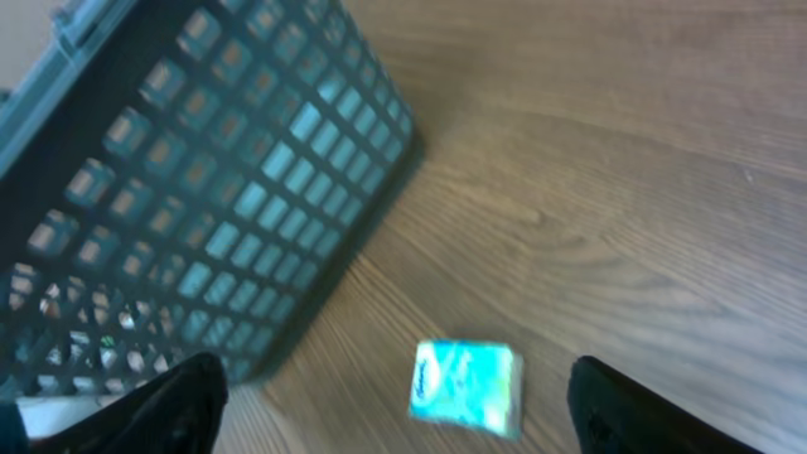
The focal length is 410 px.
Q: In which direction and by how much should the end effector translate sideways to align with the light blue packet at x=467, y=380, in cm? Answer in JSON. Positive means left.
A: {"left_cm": -4}
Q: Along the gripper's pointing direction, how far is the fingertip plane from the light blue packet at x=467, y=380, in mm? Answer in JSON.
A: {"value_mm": 134}
